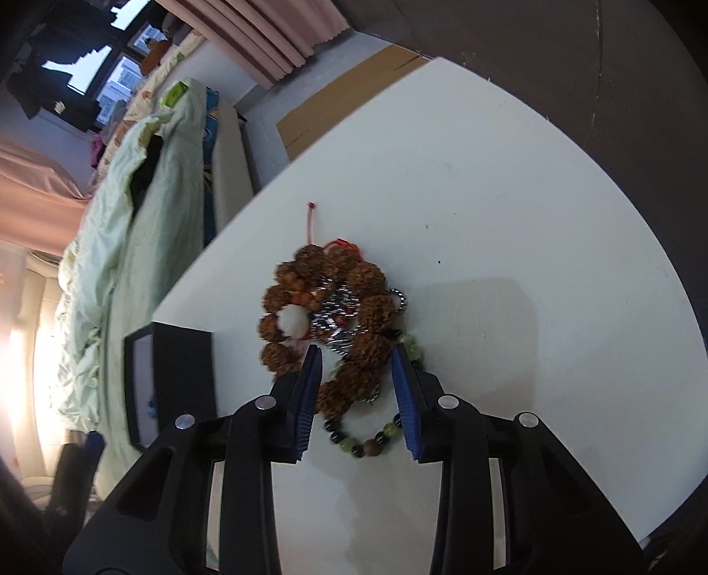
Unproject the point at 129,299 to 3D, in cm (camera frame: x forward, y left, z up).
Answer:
(39.6, 44.0, -3.1)

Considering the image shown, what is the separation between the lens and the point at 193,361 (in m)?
0.190

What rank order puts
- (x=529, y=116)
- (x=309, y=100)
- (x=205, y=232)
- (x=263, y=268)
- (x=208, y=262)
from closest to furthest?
(x=529, y=116), (x=263, y=268), (x=208, y=262), (x=205, y=232), (x=309, y=100)

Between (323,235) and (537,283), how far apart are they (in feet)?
0.434

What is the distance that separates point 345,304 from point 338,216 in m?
0.066

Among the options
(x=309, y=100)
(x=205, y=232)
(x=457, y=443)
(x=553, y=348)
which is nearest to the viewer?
(x=457, y=443)

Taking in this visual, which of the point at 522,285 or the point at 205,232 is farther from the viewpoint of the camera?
the point at 205,232

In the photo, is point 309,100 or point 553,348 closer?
point 553,348

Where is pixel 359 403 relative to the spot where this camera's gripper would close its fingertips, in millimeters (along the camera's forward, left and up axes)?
(10, -1, -29)

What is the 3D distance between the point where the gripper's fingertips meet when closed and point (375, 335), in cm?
1.5

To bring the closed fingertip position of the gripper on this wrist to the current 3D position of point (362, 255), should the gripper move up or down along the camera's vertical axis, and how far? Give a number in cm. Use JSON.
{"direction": "up", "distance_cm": 5.3}

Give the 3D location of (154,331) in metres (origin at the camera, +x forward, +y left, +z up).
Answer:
(0.165, 0.154, -0.037)

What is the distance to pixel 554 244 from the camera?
106mm

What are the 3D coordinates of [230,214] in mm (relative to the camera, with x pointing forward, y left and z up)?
(644, 323, 180)

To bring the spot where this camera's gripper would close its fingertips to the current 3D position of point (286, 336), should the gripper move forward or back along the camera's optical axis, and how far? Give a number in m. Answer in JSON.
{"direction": "forward", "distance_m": 0.022}

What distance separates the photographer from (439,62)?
164 millimetres

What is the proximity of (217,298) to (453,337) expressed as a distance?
200mm

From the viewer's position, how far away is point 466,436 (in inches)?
2.47

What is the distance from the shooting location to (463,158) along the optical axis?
0.140 m

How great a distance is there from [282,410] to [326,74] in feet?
4.781

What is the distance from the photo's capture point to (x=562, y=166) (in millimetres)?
107

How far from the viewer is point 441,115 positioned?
15.3 centimetres

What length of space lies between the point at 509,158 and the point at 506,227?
0.146 feet

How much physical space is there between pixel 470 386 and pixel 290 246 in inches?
5.85

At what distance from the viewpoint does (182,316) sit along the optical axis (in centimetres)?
25.3

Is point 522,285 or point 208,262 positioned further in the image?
point 208,262

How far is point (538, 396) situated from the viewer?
96mm
